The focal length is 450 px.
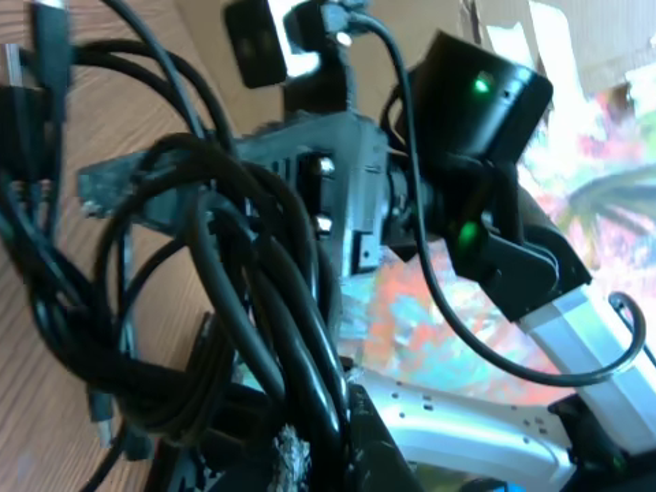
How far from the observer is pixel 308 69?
19.9cm

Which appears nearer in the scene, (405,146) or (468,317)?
(405,146)

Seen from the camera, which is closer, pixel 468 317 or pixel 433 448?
pixel 433 448

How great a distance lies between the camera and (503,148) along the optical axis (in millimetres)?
255

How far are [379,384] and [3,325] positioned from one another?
27.9 centimetres

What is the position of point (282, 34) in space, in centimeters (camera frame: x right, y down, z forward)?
(-2.0, -9.1, 19.0)

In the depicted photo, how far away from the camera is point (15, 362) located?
286 mm

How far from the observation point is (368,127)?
0.570 ft

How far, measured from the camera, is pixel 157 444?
0.375 meters

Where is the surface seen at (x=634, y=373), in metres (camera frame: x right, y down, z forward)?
(0.224, 0.093, 0.320)

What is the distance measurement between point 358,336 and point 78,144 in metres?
0.861

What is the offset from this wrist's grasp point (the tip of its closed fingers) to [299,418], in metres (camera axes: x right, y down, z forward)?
(-0.005, -0.003, -0.016)

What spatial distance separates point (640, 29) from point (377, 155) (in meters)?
0.771

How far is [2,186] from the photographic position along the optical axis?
0.143 meters

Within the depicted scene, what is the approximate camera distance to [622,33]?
2.318 ft

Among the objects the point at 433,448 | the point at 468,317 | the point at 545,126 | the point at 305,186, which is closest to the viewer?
the point at 305,186

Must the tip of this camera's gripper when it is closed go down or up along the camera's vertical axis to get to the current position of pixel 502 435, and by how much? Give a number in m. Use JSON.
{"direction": "down", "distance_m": 0.124}

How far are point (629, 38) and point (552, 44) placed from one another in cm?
12.1

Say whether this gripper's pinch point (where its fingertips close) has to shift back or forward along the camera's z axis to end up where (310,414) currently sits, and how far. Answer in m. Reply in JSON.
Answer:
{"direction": "back", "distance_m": 0.017}

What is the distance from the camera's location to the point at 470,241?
26.3cm

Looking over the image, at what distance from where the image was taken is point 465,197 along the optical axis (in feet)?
0.889

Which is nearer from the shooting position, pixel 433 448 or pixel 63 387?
pixel 63 387

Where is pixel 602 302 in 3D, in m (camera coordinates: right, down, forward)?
(0.184, 0.038, 0.295)

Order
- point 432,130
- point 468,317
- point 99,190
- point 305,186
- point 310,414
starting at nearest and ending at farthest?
1. point 310,414
2. point 305,186
3. point 99,190
4. point 432,130
5. point 468,317

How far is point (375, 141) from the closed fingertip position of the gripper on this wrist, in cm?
11.7

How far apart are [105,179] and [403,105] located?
15.7 centimetres

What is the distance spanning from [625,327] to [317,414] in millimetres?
321
